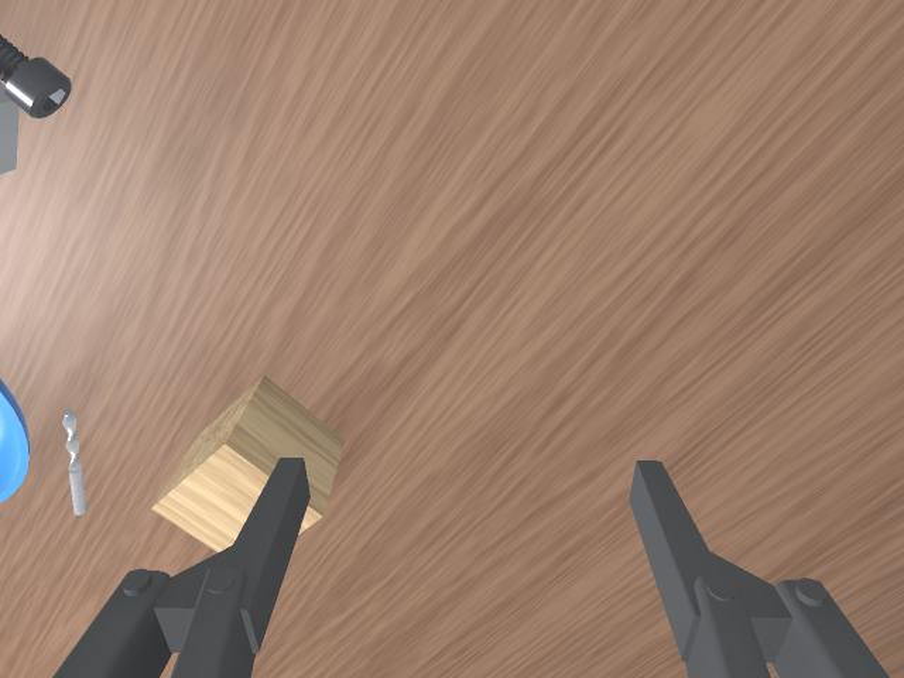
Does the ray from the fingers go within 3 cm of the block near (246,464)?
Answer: Nope.
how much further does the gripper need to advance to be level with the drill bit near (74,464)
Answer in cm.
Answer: About 7.8 cm.
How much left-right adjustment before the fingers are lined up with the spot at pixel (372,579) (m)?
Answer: Left: 0.043 m.
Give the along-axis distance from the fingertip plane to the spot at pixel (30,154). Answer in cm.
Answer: About 8.3 cm.
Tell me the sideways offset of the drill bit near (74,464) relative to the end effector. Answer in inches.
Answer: Left: 6.3 in.
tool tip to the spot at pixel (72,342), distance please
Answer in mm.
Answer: About 168 mm.
